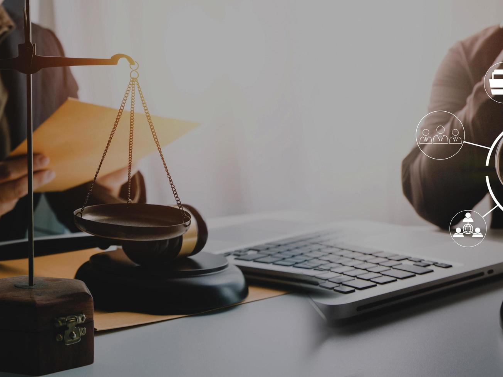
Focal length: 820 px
1. Find the depth of the yellow paper document at (90,140).
1) 17.2 in 2) 25.6 in
2) 25.6 in
2. Check which of the spot at (211,292) and the spot at (336,161) is farther from the camera.
1) the spot at (336,161) 2) the spot at (211,292)
1) the spot at (336,161)
3. depth from camera for the laptop at (360,262)
1) 220.1 in 2) 49.9 in 3) 104.8 in 4) 23.8 in
4) 23.8 in
